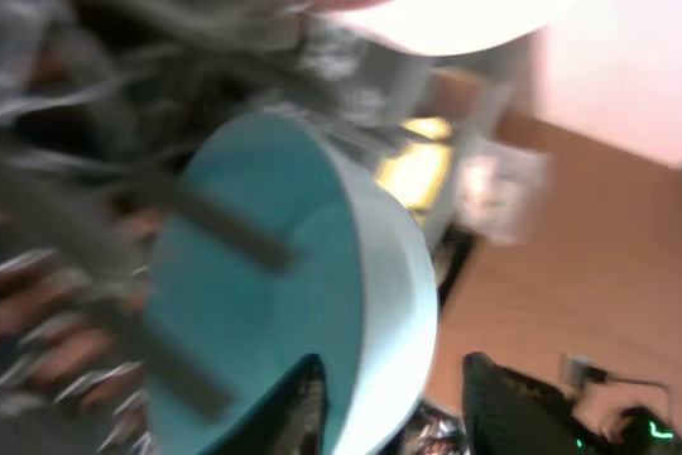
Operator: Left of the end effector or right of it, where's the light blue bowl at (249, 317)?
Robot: left
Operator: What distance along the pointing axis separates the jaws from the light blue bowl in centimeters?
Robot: 4.2 centimeters
